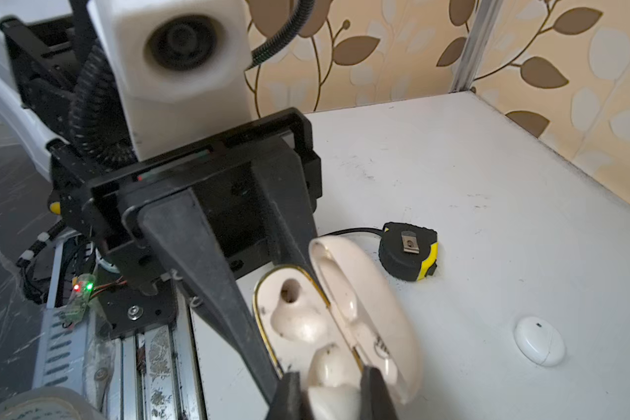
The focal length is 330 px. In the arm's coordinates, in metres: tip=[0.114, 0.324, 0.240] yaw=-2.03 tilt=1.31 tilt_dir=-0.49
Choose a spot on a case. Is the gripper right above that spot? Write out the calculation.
Case: pixel (293, 318)
Where the gripper would land: below the image
Gap right in the image ≈ -0.010 m
Gap up in the image ≈ 0.023 m
Image right, in the arm's axes = (cos(yaw), sin(yaw)) = (cos(-2.03), sin(-2.03)) = (-0.443, -0.896)
Image up, in the arm's axes = (-sin(yaw), cos(yaw)) = (0.896, -0.443)
Move = gap right * image right + gap up * image up = -0.010 * (-0.443, -0.896) + 0.023 * (0.896, -0.443) = (0.025, -0.001) m
Goal = tip + move = (0.114, 0.324) + (0.025, -0.001) = (0.139, 0.323) m
Distance to move = sqrt(0.025^2 + (-0.001)^2) = 0.025 m
Lined up (within 0.02 m)? 0.025 >= 0.02, so no
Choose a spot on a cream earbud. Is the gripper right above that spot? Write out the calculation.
Cream earbud: pixel (333, 412)
Where the gripper would land: below the image
Gap right in the image ≈ 0.001 m
Gap up in the image ≈ -0.009 m (measured parallel to the ground, though from here the point appears above the landing spot)
Image right, in the arm's axes = (cos(yaw), sin(yaw)) = (cos(-2.03), sin(-2.03)) = (-0.443, -0.896)
Image up, in the arm's axes = (-sin(yaw), cos(yaw)) = (0.896, -0.443)
Move = gap right * image right + gap up * image up = 0.001 * (-0.443, -0.896) + (-0.009) * (0.896, -0.443) = (-0.009, 0.003) m
Goal = tip + move = (0.114, 0.324) + (-0.009, 0.003) = (0.105, 0.327) m
Distance to move = sqrt((-0.009)^2 + 0.003^2) = 0.009 m
Lined up (within 0.02 m)? 0.009 < 0.02, so yes
